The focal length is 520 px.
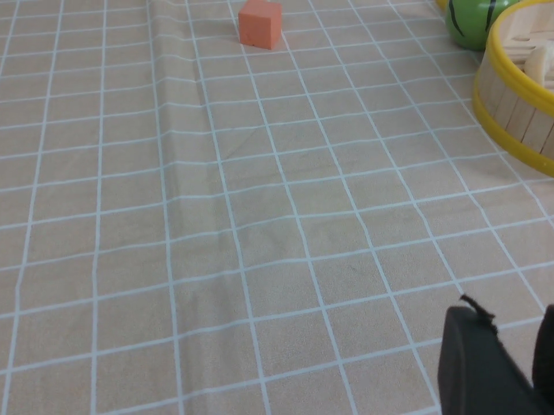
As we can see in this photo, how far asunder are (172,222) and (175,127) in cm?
11.1

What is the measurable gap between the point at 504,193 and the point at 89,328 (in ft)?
1.063

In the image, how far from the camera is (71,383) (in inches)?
12.30

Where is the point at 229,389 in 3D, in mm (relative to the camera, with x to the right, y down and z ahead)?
(-27, 107, 307)

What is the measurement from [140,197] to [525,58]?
1.244 feet

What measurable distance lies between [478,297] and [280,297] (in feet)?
0.444

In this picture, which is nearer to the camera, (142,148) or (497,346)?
(497,346)

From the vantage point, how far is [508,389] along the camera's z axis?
0.273ft

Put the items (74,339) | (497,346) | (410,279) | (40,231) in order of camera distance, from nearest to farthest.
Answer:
(497,346) < (74,339) < (410,279) < (40,231)

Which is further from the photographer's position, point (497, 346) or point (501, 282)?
point (501, 282)

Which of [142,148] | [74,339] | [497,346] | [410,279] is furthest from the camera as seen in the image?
[142,148]

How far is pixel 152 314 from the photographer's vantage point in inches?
13.50

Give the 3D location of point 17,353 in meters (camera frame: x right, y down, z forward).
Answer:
(-0.157, 0.089, 0.326)

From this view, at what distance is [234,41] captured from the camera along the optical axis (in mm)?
575

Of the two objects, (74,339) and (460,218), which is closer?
(74,339)

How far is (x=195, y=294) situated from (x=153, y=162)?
0.142m

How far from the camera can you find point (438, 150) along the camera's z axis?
45.0 centimetres

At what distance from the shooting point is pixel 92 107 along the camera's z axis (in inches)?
19.52

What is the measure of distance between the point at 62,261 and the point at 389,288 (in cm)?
22.7

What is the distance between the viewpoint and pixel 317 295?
35.0 centimetres

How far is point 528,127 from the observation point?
1.381 ft

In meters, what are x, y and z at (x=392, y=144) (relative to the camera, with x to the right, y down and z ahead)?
(0.102, -0.056, 0.457)

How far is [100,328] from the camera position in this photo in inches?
13.25
